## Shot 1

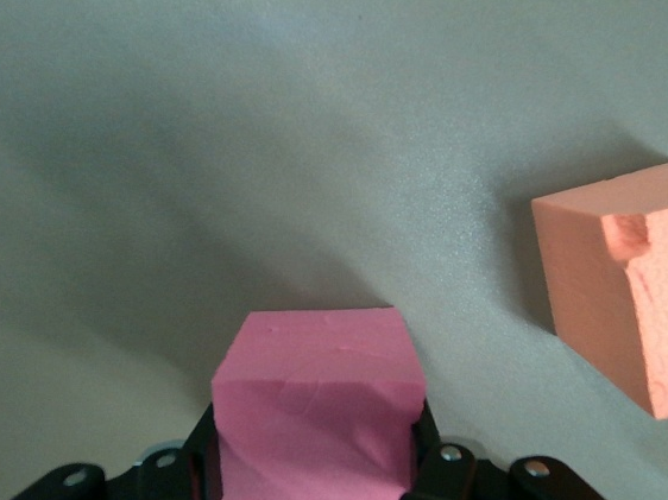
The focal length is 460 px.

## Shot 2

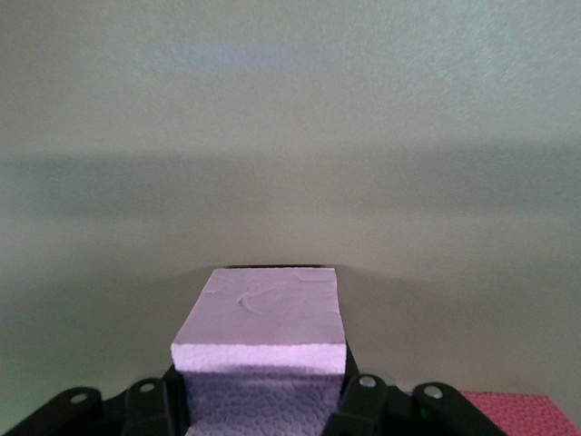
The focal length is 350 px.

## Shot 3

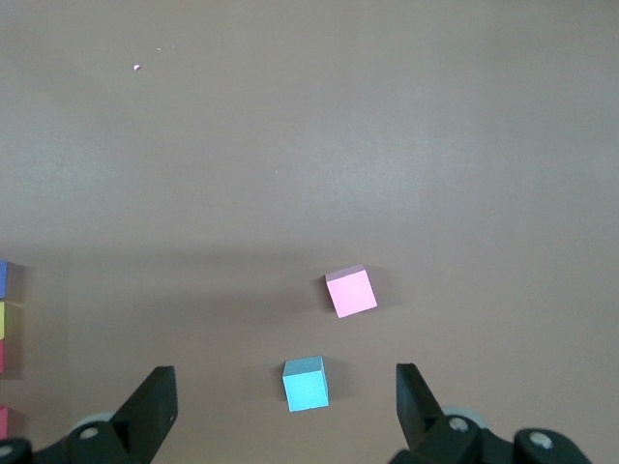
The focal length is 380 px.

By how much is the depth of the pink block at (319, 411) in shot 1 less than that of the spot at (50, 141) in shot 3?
47.6 cm.
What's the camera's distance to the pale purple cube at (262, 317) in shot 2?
12.9 cm.
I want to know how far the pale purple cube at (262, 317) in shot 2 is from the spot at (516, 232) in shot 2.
13.1 cm.
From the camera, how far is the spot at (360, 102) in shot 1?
17.0 cm.
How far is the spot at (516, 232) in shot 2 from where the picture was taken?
17.1 cm.
